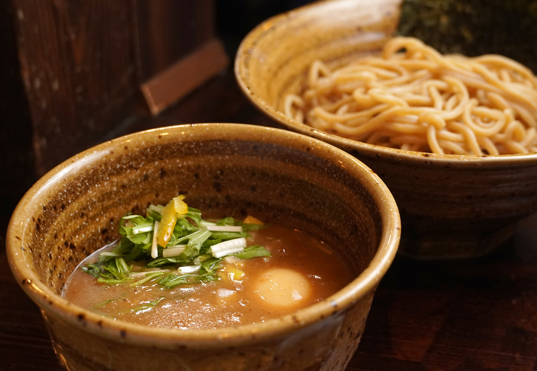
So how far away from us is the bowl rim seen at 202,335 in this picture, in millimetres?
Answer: 262
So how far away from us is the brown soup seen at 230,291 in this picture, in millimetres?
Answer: 337
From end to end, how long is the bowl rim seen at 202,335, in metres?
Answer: 0.142
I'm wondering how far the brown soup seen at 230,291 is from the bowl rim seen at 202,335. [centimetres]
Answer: 7.5
